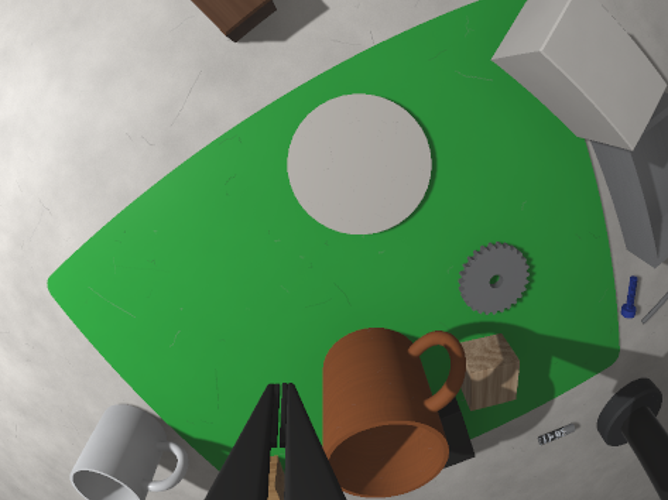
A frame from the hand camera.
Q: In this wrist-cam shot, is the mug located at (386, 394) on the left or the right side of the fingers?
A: right
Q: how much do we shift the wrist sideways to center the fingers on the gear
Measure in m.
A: 0.139 right
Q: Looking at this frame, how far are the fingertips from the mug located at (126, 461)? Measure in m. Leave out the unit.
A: 0.214
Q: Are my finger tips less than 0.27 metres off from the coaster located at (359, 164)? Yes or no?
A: yes
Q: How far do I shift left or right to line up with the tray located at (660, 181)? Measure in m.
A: 0.305 right
